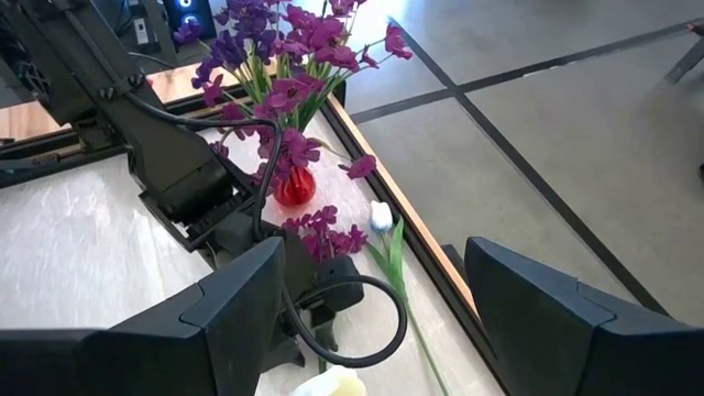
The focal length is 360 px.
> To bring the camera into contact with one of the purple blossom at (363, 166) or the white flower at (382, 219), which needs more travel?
The white flower.
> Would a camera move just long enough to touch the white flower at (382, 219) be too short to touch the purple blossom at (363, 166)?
No.
